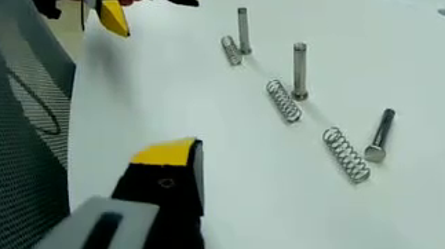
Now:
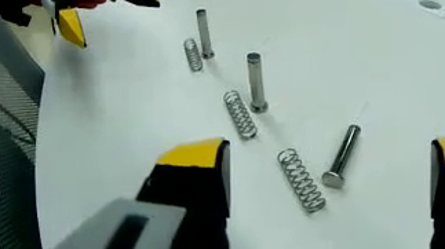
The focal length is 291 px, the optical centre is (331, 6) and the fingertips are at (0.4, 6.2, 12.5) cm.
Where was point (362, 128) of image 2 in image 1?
[395, 113]
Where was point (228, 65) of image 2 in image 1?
[264, 61]
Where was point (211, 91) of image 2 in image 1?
[251, 82]
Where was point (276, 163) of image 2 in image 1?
[321, 141]
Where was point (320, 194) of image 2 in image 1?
[365, 166]
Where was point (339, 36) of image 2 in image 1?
[367, 38]
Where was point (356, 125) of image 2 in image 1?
[390, 110]
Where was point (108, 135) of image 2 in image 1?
[144, 124]
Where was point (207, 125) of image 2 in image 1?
[247, 113]
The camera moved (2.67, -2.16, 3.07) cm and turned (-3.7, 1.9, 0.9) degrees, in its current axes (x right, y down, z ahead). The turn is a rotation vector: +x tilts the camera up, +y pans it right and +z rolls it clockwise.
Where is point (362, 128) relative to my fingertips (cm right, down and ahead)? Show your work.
Match in image 1: (395, 113)
Lens distortion: small
Without the rotation = (395, 113) rotated by (3.7, -1.9, -0.9) degrees = (385, 91)
Disparity in y = 91 - 128 = -37 px
Pixels from centre = 91 - 6 = 85 px
Depth = (focal length · move down - pixels from centre · move ahead) / disparity = (291 · (-2.16) - 85 · 3.07) / (-37) = (-628.56 - 260.95) / (-37) = -889.51 / (-37) = 24.0 cm
Right of the camera ≈ 2.7 cm
Down from the camera ≈ 10.9 cm
Offset = (right, down, depth) - fingertips = (2.7, 10.9, 24.0) - (0.4, 6.2, 12.5) = (2.3, 4.7, 11.5) cm
Is that point where the fingertips would close? no
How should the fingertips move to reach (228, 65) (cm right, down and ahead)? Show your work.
Match in image 1: (264, 61)
Lens distortion: too large to triangulate
Depth by eye ≈ 30.5 cm
Right of the camera ≈ -11.5 cm
Down from the camera ≈ 6.5 cm
Offset = (right, down, depth) - fingertips = (-11.5, 6.5, 30.5) - (0.4, 6.2, 12.5) = (-11.9, 0.3, 18.0) cm
Is that point where the fingertips would close? no
